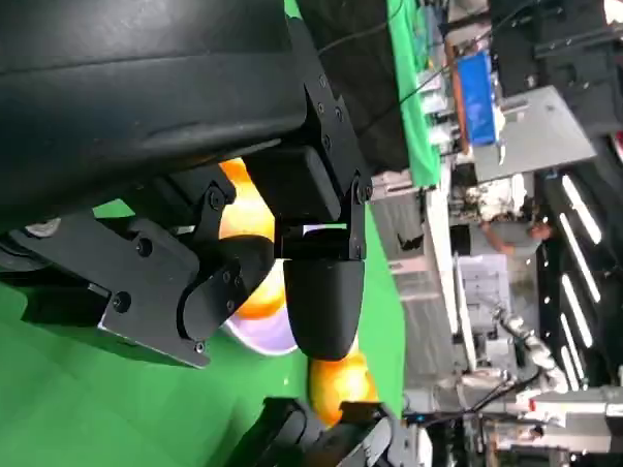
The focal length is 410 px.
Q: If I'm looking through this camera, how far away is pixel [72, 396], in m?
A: Looks like 0.164 m.
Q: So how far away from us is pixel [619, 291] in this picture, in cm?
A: It's roughly 485.5 cm from the lens.
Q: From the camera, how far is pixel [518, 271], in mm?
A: The depth is 5488 mm.
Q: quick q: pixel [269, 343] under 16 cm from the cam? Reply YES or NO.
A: NO.
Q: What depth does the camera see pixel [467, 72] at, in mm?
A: 1128 mm.
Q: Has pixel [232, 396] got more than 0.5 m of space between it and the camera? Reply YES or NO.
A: NO.
